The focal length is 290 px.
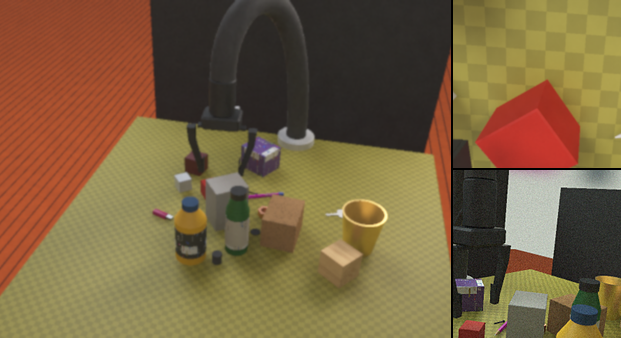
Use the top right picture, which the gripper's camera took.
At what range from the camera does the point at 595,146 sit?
17.0cm

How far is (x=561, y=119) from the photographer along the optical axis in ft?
0.479

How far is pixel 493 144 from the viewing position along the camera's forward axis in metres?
0.139

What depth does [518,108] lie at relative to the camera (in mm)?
144

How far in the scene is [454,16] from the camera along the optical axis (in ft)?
0.502

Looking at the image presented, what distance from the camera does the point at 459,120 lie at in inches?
6.99

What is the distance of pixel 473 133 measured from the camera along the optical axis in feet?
0.590
